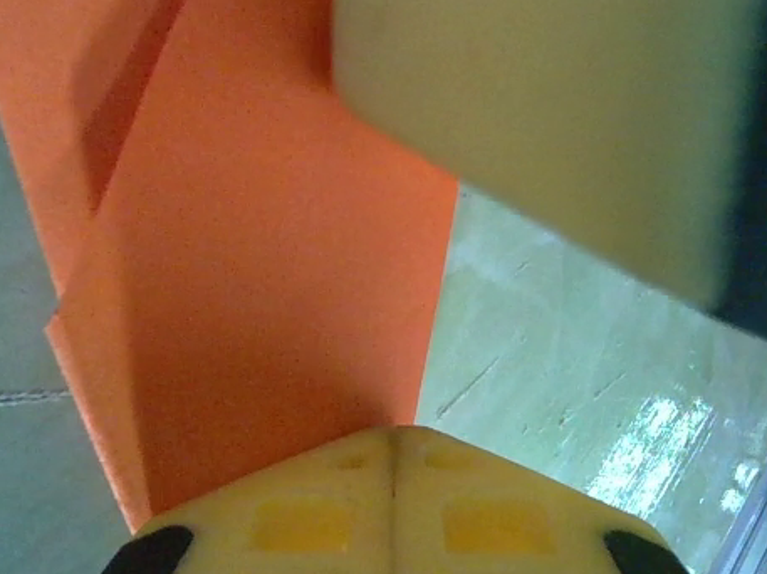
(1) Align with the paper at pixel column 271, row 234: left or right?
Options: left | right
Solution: left
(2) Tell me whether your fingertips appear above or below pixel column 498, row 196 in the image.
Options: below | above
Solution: below
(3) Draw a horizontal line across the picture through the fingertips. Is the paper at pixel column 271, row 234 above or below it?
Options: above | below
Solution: above
